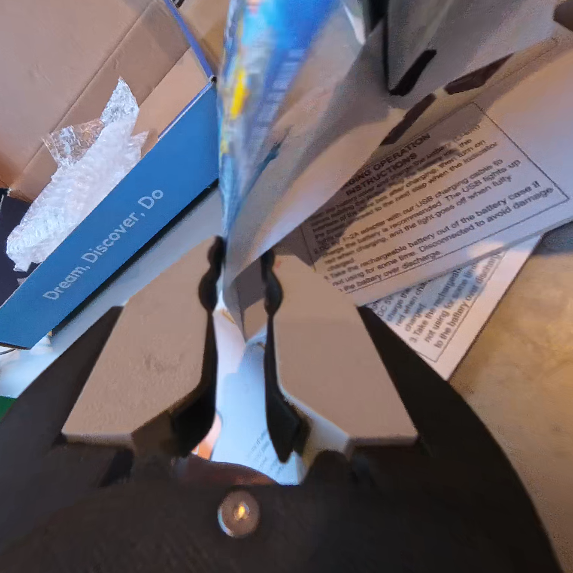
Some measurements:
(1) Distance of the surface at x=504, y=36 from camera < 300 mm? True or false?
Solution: True.
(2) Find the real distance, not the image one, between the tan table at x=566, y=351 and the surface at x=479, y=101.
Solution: Around 120 mm.
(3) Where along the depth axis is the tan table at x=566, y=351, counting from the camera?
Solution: 138 mm, roughly.
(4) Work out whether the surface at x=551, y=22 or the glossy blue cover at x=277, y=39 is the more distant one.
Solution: The surface at x=551, y=22 is the farther one.
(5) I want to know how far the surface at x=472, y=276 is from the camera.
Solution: About 155 mm.
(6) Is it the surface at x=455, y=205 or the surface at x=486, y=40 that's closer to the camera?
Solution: It's the surface at x=486, y=40.
